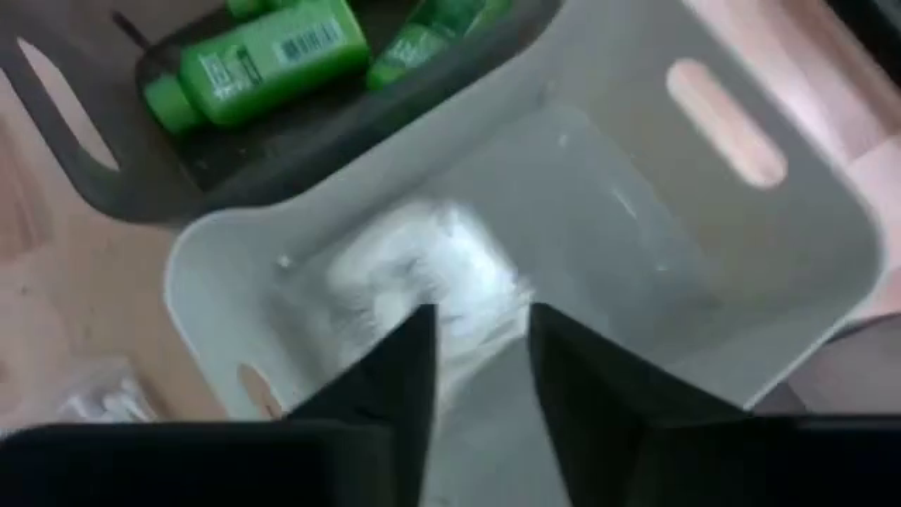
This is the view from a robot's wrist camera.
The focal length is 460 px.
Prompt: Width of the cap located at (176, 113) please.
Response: 0.015 metres

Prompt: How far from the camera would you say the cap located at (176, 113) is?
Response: 0.200 metres

